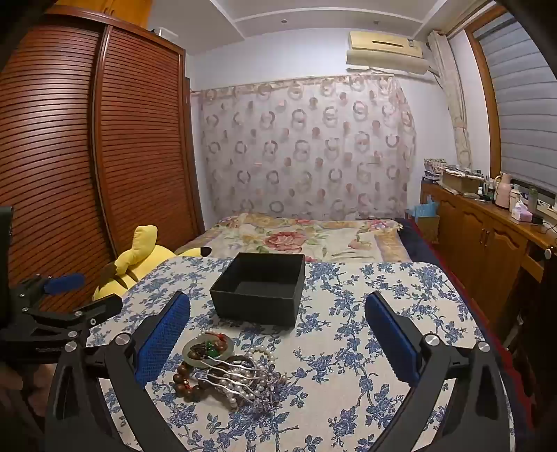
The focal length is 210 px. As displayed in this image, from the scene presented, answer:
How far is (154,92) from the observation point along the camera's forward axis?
2.930 ft

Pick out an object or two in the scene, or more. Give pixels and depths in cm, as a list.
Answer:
- silver hair comb [229, 377]: 19.8 cm

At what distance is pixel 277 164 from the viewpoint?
84.33 inches

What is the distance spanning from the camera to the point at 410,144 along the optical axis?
173.9 centimetres

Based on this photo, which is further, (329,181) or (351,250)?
(329,181)

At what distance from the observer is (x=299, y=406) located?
0.175 meters

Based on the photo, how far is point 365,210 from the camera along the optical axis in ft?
6.931

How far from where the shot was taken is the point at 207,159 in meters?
2.254

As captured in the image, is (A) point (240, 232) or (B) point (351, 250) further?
(A) point (240, 232)

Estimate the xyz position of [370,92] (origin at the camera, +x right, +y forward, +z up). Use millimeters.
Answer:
(936, 1656, 1431)

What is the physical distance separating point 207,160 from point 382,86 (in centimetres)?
208.4

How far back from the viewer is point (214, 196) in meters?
2.407

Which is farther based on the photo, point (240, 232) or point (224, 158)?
point (224, 158)

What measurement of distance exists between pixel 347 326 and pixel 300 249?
89.1cm

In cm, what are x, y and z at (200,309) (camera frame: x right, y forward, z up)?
(-13.5, 34.5, -13.1)

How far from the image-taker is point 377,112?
1.717m

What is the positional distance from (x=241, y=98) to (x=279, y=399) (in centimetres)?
243.3

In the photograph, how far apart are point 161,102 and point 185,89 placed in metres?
0.295
